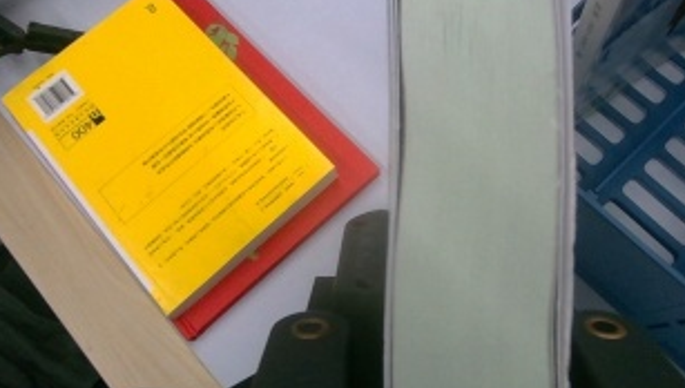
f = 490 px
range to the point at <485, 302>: 6 cm.
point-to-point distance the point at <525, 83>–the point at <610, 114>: 33 cm.
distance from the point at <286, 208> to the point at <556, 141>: 27 cm.
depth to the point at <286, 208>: 33 cm.
